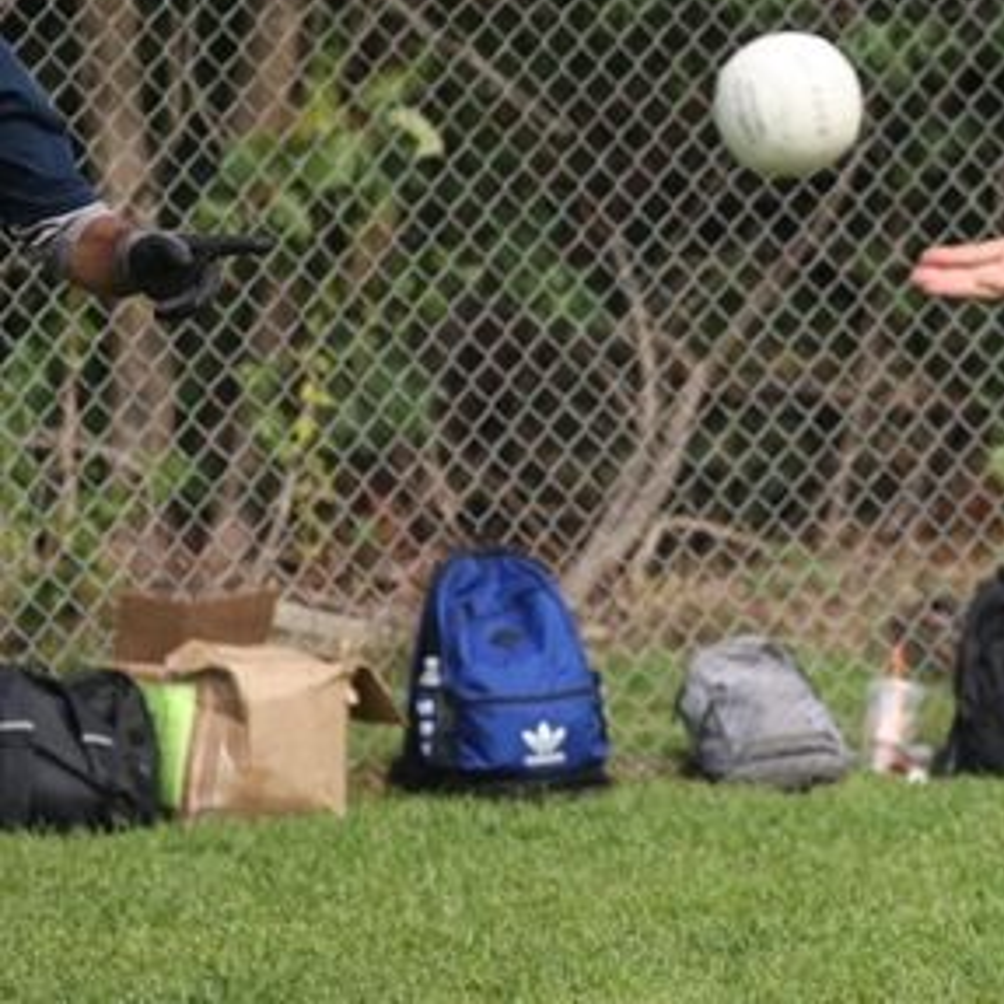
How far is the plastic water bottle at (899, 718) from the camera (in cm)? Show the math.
Endpoints: (894, 642), (899, 777)
Actual size ≈ 31.5 cm
Size in the image = √((899 − 894)² + (777 − 642)²) = 135 px
Focal length ≈ 7680 px
Distance = focal length × actual size ÷ size in the image = 7680 × 31.5 ÷ 135 = 1792.0 cm
